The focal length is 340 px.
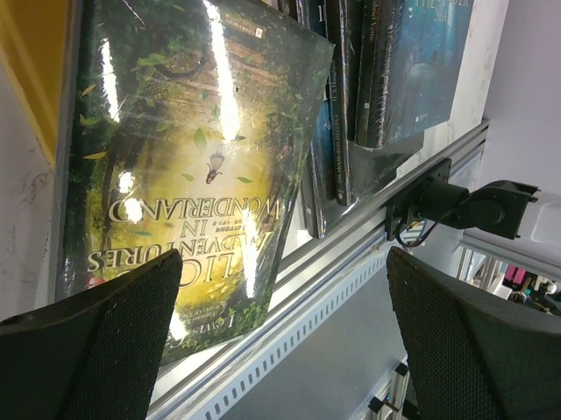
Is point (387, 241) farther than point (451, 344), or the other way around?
point (387, 241)

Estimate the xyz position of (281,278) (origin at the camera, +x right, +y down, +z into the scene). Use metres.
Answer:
(-0.004, 0.070, 0.356)

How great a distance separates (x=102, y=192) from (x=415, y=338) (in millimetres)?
138

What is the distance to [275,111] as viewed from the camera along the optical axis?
0.673 feet

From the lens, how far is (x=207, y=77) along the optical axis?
16.5 cm

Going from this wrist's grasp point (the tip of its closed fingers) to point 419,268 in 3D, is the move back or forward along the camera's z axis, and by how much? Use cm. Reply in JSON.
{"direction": "back", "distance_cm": 3.5}

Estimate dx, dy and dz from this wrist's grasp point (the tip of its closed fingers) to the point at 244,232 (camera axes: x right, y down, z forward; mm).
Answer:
(-24, -5, 73)

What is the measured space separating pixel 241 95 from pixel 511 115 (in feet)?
2.271

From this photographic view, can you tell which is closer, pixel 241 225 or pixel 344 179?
pixel 241 225

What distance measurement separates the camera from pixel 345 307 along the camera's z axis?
488 millimetres

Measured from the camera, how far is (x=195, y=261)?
0.201 meters

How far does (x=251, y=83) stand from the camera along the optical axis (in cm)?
18.5

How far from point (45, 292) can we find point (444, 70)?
36.2 cm

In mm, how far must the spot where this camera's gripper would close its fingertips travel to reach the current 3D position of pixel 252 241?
84

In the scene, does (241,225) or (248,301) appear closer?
(241,225)

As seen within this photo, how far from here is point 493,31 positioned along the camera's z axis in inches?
22.16

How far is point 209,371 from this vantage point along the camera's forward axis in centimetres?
31.7

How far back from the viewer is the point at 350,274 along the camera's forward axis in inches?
18.13

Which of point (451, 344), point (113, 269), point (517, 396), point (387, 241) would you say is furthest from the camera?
point (387, 241)

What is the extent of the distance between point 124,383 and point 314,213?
25.1 cm

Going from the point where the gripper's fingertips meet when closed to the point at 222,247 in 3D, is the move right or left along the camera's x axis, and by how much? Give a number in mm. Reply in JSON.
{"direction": "left", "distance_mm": 37}

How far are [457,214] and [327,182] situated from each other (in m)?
0.273

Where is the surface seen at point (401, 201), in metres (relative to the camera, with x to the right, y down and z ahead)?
(0.168, -0.014, 0.494)

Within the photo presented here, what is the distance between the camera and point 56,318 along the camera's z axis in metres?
0.077

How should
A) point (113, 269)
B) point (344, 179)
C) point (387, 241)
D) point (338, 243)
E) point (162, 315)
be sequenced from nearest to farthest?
point (162, 315)
point (113, 269)
point (344, 179)
point (338, 243)
point (387, 241)

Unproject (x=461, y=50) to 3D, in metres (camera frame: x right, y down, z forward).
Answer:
(0.174, -0.159, 0.335)

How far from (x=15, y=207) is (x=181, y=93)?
0.104m
